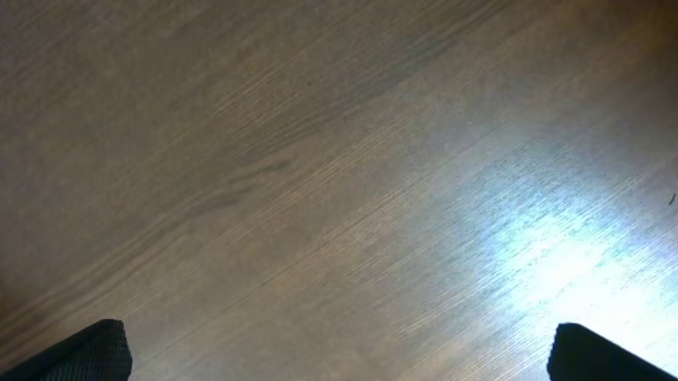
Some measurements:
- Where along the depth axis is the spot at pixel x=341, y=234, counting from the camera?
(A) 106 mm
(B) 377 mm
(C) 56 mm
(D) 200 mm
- B
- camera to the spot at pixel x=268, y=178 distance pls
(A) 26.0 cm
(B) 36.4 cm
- B
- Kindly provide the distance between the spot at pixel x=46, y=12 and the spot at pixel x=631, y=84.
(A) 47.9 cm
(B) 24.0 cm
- A
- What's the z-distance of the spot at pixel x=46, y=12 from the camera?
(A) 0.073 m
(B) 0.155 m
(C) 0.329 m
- C
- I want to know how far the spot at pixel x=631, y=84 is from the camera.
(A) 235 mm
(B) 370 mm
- B
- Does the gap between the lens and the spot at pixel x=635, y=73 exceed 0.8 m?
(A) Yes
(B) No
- B
